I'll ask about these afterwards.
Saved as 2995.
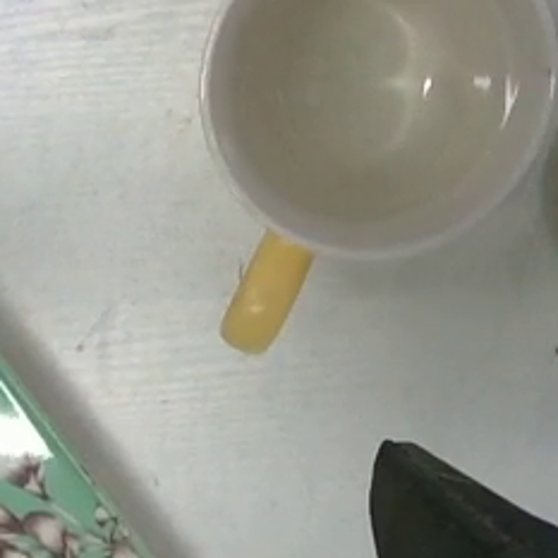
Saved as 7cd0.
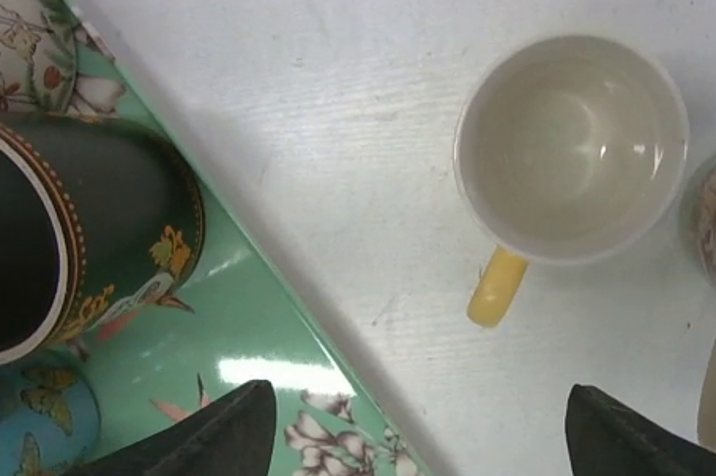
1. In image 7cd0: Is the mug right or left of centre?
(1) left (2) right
(2)
